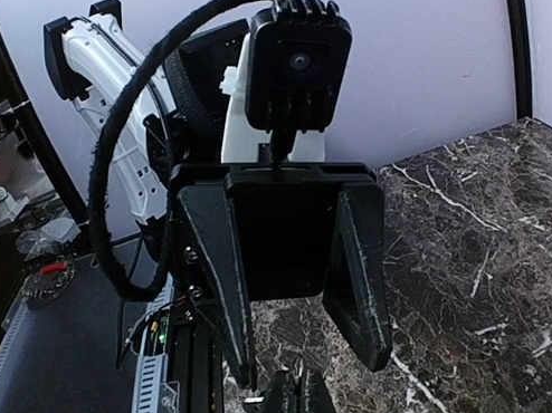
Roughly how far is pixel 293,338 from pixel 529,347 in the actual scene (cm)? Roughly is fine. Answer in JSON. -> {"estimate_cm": 28}
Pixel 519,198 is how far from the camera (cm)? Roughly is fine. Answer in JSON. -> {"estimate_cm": 52}
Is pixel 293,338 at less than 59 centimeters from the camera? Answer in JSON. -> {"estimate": true}
